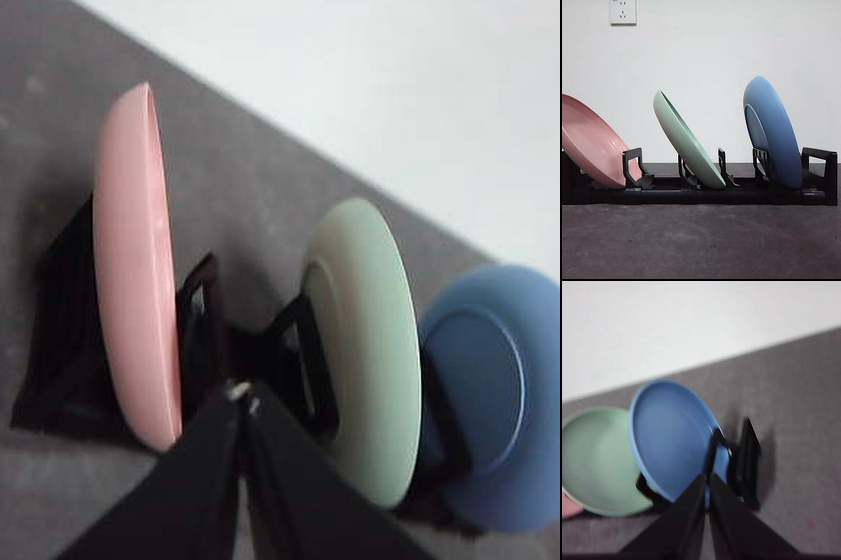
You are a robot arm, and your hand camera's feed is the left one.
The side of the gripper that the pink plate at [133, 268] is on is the left.
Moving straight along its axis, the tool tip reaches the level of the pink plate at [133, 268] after 138 mm.
